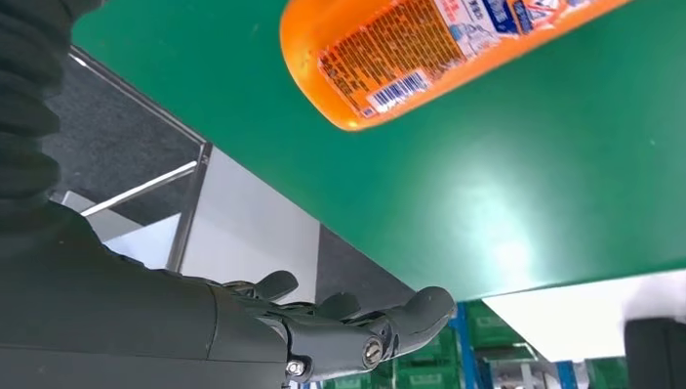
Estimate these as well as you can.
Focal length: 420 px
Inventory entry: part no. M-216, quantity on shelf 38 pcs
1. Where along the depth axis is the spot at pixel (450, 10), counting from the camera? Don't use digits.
Seven inches.
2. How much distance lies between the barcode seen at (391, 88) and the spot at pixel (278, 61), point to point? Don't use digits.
Five inches.
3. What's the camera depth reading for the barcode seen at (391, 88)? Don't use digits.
Eight inches.
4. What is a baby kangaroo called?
A joey
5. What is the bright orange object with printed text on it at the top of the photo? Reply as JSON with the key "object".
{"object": "bottle"}
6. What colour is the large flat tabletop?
The tabletop is green.
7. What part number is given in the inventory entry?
The part number is M-216.
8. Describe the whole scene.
A black robotic hand reaches in from the left, beside the edge of a shiny green table. An orange bottle with a printed label lies on the table near the top of the view. Below the table edge there are pale panels, a dark grey floor and some blue posts with green items behind them.
